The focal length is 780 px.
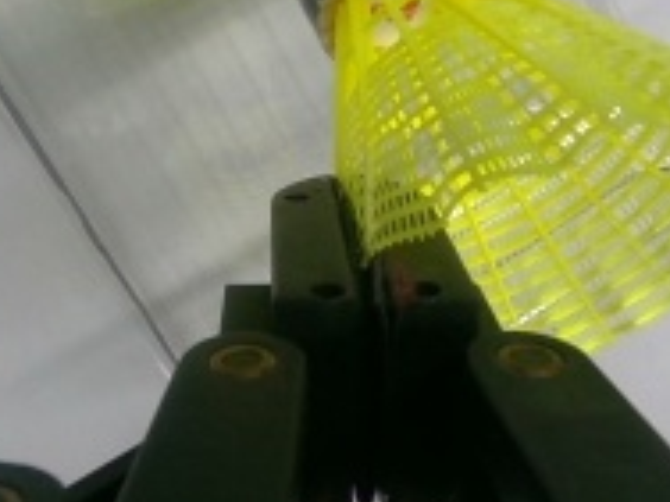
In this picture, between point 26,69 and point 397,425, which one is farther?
point 26,69

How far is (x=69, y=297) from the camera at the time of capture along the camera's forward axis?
0.19 m

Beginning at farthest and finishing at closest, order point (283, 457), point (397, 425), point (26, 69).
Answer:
point (26, 69)
point (397, 425)
point (283, 457)

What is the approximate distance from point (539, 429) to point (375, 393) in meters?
0.02

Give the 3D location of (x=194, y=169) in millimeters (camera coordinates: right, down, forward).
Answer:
(-35, -20, 192)

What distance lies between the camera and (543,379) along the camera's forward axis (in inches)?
3.05

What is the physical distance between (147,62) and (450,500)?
13.5 centimetres

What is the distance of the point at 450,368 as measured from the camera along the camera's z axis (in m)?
0.09

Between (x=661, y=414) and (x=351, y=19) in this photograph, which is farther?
(x=661, y=414)

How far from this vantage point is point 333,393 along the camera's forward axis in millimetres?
88

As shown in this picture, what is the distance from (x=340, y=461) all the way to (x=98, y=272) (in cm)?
11.7

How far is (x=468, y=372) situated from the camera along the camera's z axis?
80 mm

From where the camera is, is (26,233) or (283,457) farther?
(26,233)

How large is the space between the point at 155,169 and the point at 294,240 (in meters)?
0.10

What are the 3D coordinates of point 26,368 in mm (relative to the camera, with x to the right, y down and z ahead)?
(-76, 29, 185)

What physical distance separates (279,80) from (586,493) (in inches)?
6.03

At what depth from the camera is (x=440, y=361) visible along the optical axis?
85mm

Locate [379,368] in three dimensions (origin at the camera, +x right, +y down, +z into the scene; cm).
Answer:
(0.5, 1.4, 8.9)

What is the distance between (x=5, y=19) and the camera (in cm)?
17.4

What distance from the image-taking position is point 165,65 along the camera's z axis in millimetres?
187

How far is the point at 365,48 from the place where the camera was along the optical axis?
103mm

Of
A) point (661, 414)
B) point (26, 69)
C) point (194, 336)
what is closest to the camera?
point (26, 69)
